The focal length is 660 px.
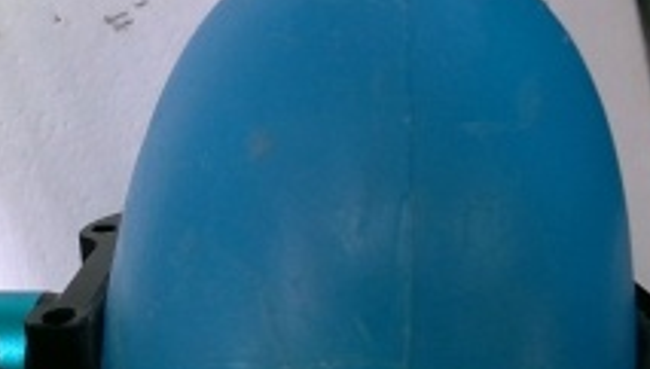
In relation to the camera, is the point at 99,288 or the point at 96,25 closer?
the point at 99,288

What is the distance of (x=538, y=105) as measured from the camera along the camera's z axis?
0.081 meters

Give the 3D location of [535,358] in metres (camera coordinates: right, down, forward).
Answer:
(0.023, 0.019, 0.072)

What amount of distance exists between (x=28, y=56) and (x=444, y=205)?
19.9 centimetres

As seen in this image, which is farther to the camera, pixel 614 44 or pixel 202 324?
pixel 614 44

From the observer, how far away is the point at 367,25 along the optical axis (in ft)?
0.267

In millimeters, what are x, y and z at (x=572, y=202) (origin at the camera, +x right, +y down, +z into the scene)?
(28, 2, 79)

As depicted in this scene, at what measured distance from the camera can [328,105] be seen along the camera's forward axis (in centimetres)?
7.6

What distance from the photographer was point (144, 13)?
22.7 cm

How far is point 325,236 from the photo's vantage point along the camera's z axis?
0.071 metres

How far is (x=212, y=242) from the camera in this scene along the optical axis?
0.073 metres

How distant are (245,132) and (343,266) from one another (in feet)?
0.063

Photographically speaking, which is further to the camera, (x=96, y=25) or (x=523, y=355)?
(x=96, y=25)

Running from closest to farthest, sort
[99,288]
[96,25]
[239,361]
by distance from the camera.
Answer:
[239,361]
[99,288]
[96,25]

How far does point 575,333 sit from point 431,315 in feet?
0.057

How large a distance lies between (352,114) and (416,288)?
0.021 meters

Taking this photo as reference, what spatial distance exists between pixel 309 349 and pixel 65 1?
19.6 centimetres

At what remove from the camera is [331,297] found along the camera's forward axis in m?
0.069

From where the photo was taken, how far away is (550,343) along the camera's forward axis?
0.073 meters

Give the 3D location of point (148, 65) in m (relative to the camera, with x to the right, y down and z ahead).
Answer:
(-0.062, -0.041, 0.231)

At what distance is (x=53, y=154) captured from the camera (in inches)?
9.31

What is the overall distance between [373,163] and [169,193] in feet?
0.079

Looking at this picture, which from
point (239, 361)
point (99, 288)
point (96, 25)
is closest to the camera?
point (239, 361)
